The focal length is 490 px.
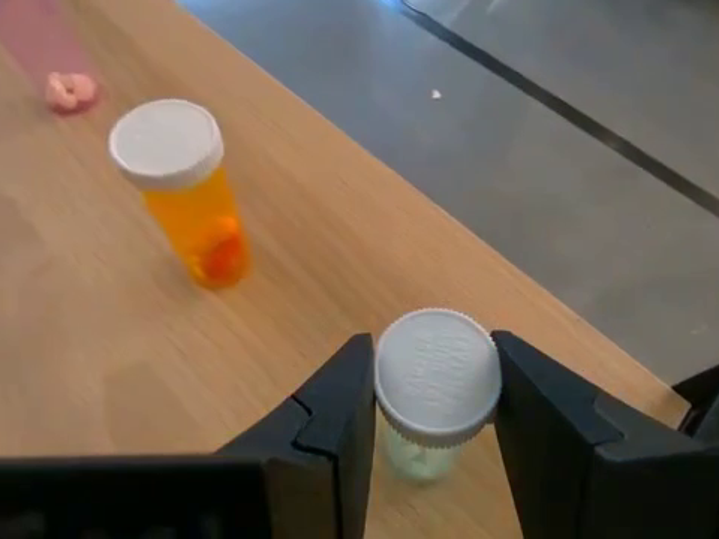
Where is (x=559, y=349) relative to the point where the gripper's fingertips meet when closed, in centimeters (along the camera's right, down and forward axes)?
(5.2, 0.9, 5.5)

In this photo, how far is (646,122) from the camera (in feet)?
5.29

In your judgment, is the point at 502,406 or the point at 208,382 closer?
the point at 502,406

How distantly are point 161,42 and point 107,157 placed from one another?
75 millimetres

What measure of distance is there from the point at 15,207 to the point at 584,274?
134.8 centimetres

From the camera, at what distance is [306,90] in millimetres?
1641

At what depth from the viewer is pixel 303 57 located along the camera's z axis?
5.662 feet

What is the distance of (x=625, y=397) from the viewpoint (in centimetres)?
15.4

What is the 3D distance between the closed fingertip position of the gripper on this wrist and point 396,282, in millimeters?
71

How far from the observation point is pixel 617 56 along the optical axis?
1782mm

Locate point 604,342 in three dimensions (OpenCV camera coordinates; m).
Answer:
(0.087, 0.026, 0.166)

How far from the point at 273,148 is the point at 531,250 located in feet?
4.11

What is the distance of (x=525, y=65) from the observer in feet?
5.70

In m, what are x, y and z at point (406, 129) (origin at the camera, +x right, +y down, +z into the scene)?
(0.155, -0.455, 1.565)

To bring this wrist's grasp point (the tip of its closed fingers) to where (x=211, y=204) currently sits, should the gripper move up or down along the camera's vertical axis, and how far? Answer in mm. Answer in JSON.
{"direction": "up", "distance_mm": 37}

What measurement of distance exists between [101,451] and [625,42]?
2.23 meters

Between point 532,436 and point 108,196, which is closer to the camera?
point 532,436

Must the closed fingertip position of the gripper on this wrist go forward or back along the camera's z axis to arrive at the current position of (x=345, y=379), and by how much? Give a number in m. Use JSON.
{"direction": "back", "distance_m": 0.027}

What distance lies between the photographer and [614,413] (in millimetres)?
67

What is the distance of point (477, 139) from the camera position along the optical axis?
154.9 cm

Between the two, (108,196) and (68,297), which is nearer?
(68,297)

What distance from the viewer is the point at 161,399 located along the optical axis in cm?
15.5

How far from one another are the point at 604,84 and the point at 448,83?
22.74 inches

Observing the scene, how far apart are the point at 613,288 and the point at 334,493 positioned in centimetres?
140.8

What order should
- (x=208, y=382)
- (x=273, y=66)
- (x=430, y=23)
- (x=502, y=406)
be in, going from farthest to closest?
1. (x=430, y=23)
2. (x=273, y=66)
3. (x=208, y=382)
4. (x=502, y=406)

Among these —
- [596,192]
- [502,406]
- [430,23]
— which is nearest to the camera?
[502,406]

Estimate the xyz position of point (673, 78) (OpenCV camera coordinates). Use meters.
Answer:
(1.178, -0.718, 1.732)
